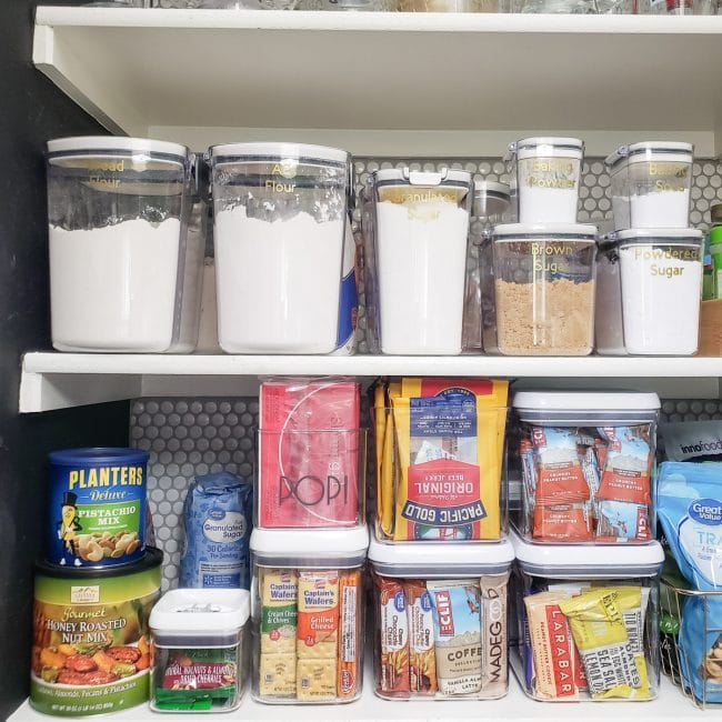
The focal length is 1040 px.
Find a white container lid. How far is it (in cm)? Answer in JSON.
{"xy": [588, 560], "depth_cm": 113.1}
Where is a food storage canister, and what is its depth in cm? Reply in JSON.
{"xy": [124, 244], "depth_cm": 108.9}
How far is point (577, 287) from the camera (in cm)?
113.0
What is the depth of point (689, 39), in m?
1.119
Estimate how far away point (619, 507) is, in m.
1.146
